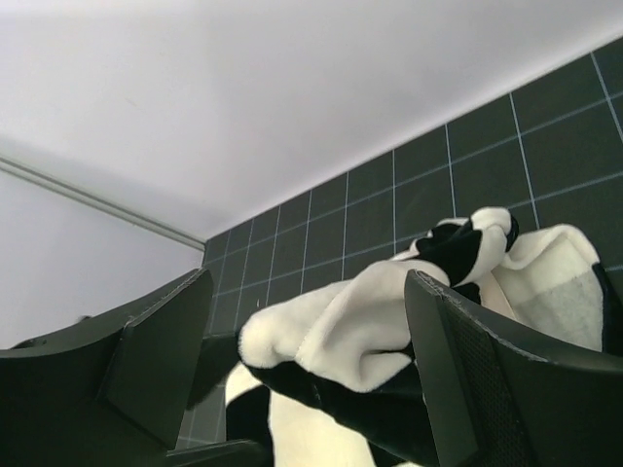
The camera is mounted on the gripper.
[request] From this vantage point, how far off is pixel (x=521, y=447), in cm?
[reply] Maybe 7.0cm.
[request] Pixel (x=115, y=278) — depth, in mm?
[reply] It's 949mm away.
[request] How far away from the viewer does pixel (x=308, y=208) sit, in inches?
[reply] 32.5in.
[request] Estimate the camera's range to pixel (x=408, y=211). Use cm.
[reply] Close to 62.3cm.
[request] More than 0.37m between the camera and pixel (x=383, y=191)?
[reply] Yep
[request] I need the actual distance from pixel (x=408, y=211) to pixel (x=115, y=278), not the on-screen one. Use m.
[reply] Just about 0.743m.
